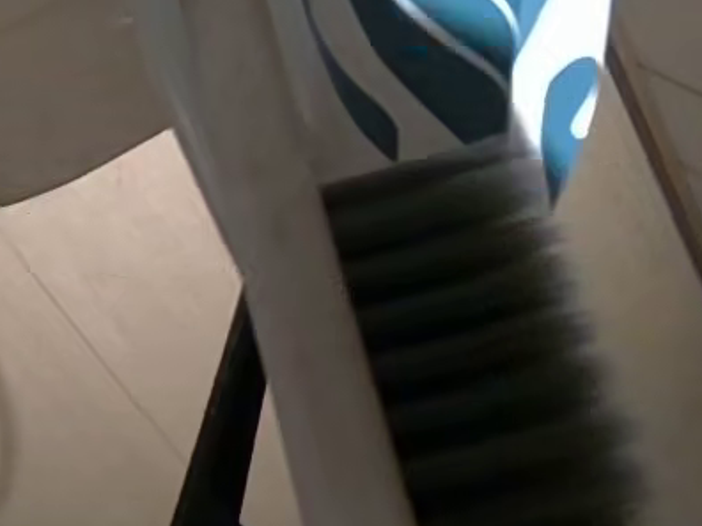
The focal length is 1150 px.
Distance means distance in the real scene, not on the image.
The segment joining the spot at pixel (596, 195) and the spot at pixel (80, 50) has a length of 1.016 metres.
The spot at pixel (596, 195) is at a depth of 1.208 metres.
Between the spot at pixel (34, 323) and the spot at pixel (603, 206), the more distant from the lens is the spot at pixel (603, 206).
